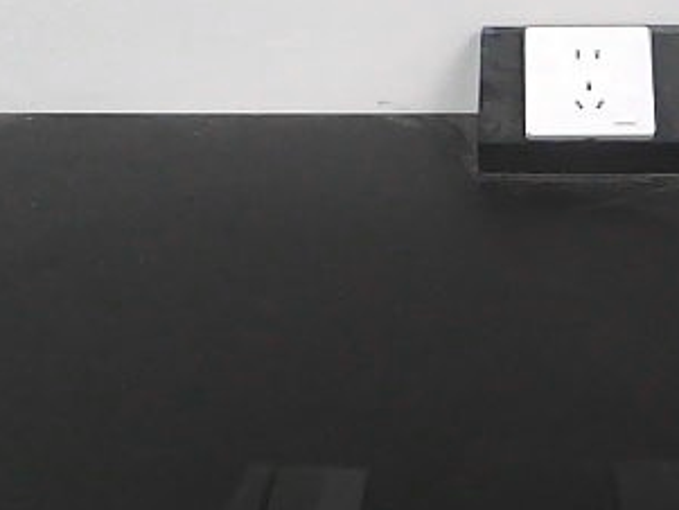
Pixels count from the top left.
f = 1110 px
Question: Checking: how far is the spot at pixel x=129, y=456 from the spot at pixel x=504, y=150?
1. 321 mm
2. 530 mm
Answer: 1

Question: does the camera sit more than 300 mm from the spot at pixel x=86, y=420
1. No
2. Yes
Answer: 2

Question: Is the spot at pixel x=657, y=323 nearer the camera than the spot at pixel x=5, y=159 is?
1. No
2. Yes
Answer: 2

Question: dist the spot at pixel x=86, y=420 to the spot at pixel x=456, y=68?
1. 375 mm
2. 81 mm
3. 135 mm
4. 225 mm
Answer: 1

